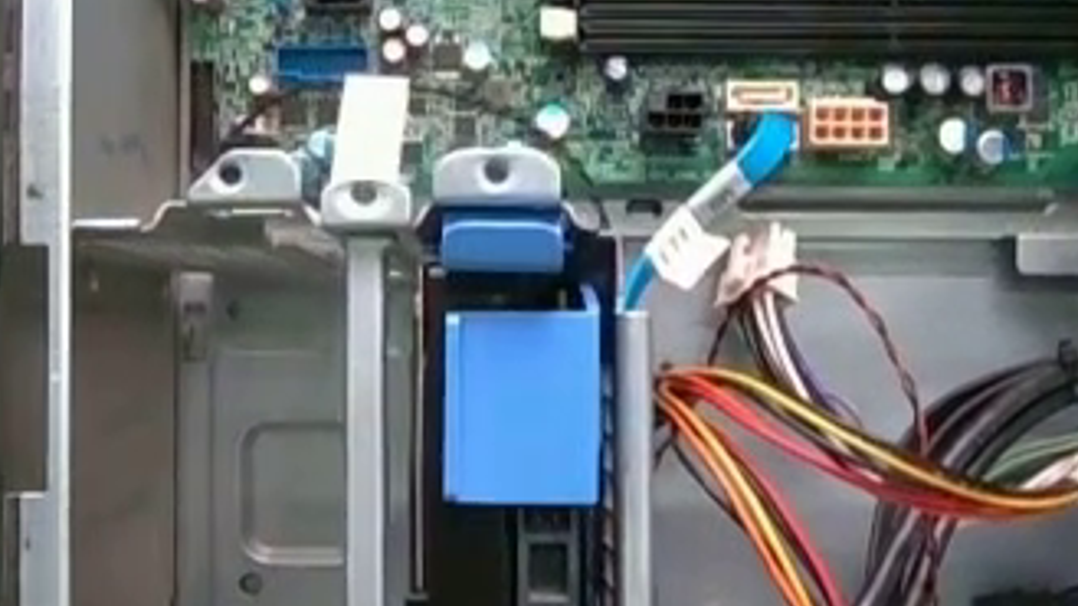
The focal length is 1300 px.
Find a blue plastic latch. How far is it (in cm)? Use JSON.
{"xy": [519, 371], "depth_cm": 17.7}
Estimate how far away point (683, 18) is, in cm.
31.4
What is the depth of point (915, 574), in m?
0.272
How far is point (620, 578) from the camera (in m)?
0.187
